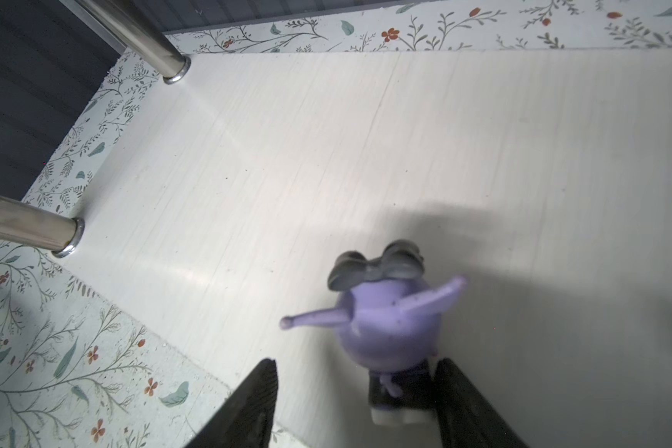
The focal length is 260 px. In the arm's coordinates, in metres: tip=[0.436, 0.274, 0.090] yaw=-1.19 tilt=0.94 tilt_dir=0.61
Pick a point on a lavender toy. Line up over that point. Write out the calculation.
Lavender toy: at (383, 318)
Going straight down, the gripper lands at: (362, 371)
Offset right in the picture: about 0.017 m
Offset up in the picture: about 0.015 m
Picture right, in the arm's axes = (cos(yaw), sin(yaw)) = (cos(-1.19), sin(-1.19)) = (0.372, -0.928)
Picture up, in the arm's axes = (-sin(yaw), cos(yaw)) = (0.928, 0.372)
Move = offset right * picture right + offset up * picture up = 0.017 * (0.372, -0.928) + 0.015 * (0.928, 0.372) = (0.020, -0.010) m
Goal = tip + move = (0.436, 0.274) + (0.020, -0.010) = (0.456, 0.264) m
Length of the move = sqrt(0.020^2 + (-0.010)^2) = 0.022 m
Lined up to begin with (within 0.02 m)? 0.022 >= 0.02, so no
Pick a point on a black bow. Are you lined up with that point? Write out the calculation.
Black bow: at (388, 270)
Going straight down, the gripper lands at: (362, 371)
Offset right in the picture: about 0.019 m
Offset up in the picture: about 0.027 m
Picture right, in the arm's axes = (cos(yaw), sin(yaw)) = (cos(-1.19), sin(-1.19)) = (0.372, -0.928)
Picture up, in the arm's axes = (-sin(yaw), cos(yaw)) = (0.928, 0.372)
Move = offset right * picture right + offset up * picture up = 0.019 * (0.372, -0.928) + 0.027 * (0.928, 0.372) = (0.032, -0.008) m
Goal = tip + move = (0.436, 0.274) + (0.032, -0.008) = (0.468, 0.266) m
Length of the move = sqrt(0.032^2 + (-0.008)^2) = 0.033 m
Lined up (within 0.02 m)? 0.033 >= 0.02, so no
